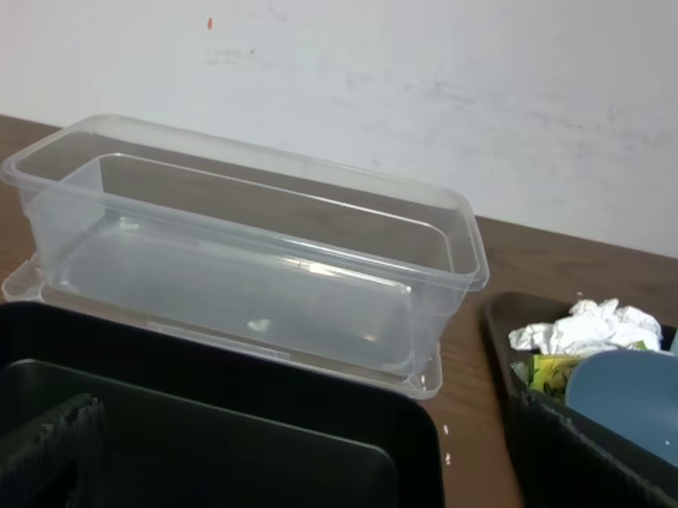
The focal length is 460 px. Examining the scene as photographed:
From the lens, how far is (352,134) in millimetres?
584

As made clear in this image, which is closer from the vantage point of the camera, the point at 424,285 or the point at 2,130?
the point at 424,285

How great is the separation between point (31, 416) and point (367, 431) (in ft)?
0.641

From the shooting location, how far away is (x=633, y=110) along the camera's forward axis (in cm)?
55.7

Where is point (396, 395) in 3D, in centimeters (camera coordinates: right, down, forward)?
(3.2, 8.2, 26.7)

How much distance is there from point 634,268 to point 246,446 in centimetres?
54.4

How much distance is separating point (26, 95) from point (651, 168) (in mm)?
808

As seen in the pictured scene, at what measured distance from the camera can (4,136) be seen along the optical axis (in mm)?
544

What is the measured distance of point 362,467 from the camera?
0.271 meters

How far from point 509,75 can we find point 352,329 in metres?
0.388

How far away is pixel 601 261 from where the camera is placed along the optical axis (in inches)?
23.20

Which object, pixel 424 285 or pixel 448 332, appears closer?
pixel 424 285

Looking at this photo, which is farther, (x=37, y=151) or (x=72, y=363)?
(x=37, y=151)

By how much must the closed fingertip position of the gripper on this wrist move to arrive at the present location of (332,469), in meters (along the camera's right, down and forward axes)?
(0.004, 0.091, 0.170)

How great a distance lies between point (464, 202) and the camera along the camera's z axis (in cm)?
36.8

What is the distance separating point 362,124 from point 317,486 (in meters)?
0.437

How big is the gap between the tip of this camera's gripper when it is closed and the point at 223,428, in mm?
199

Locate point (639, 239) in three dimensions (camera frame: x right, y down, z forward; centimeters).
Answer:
(39.9, -2.0, 64.0)

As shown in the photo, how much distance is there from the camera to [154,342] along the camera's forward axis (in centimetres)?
26.6

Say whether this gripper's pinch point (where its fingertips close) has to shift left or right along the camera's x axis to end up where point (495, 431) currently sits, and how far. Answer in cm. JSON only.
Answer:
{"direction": "right", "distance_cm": 11.4}

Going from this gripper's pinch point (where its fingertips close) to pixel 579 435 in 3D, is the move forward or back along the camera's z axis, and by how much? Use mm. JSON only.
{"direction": "back", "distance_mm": 19}

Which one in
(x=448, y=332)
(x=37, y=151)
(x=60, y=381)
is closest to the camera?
(x=60, y=381)

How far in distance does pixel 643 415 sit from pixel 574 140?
0.354m

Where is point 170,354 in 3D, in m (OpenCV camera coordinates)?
(-0.102, 0.061, 0.269)

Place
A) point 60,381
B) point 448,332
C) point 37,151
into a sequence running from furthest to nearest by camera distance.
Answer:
point 448,332, point 37,151, point 60,381

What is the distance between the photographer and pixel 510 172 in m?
0.600

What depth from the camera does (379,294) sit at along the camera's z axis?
0.983ft
